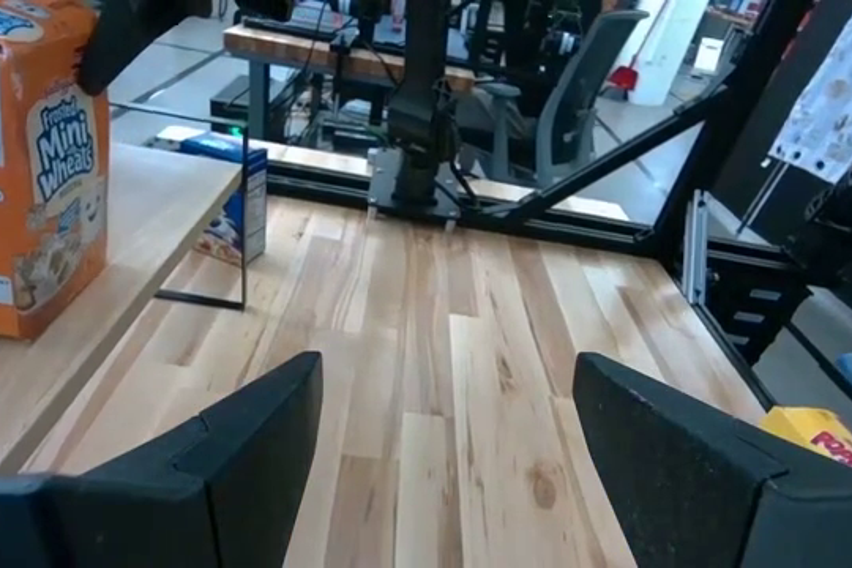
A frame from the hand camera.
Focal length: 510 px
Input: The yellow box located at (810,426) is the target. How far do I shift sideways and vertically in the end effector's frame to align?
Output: Move 0.228 meters to the right and 0.125 meters down.
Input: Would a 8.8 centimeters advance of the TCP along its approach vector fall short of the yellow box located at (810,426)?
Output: yes
